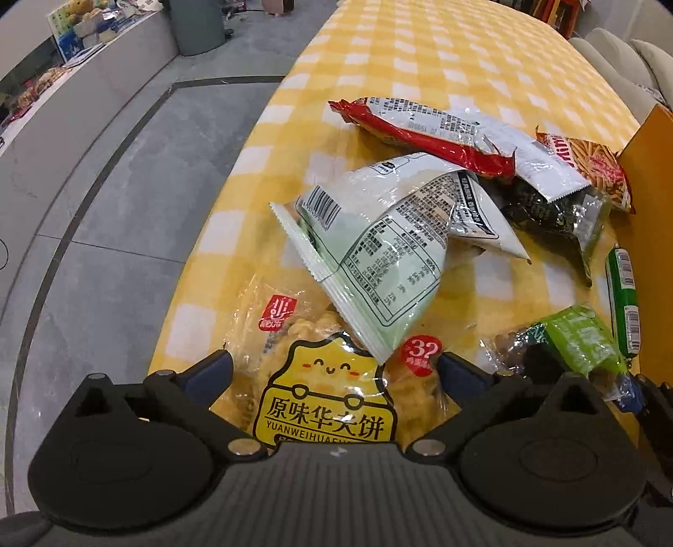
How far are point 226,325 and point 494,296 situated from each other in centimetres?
14.7

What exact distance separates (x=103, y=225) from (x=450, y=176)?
0.88 meters

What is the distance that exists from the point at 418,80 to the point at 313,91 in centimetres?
10.8

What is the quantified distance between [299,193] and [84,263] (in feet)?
2.54

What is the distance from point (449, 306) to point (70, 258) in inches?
36.63

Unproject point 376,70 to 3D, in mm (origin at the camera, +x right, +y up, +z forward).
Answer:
(39, 215, 266)

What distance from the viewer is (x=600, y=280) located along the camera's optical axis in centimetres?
17.0

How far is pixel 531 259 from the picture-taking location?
0.574 ft

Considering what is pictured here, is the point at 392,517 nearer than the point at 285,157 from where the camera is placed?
Yes

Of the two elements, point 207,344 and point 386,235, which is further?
point 207,344

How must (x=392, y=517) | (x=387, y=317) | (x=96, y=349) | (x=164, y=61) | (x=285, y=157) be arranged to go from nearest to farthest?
(x=392, y=517)
(x=387, y=317)
(x=285, y=157)
(x=96, y=349)
(x=164, y=61)

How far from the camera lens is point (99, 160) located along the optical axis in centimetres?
78.9

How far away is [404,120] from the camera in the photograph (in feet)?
0.48

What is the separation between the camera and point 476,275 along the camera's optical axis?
0.17 meters

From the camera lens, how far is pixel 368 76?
10.18 inches

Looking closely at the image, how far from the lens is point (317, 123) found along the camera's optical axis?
22.1 cm

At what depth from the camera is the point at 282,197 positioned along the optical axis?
0.19m

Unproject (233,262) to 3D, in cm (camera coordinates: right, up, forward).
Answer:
(-5.8, 1.1, 16.8)

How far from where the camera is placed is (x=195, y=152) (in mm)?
767

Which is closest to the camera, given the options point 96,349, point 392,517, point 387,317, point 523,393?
point 392,517

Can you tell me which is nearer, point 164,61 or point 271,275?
point 271,275

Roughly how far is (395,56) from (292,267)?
0.29 m

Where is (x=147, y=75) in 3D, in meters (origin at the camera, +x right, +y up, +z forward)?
(-0.851, 0.919, 0.984)
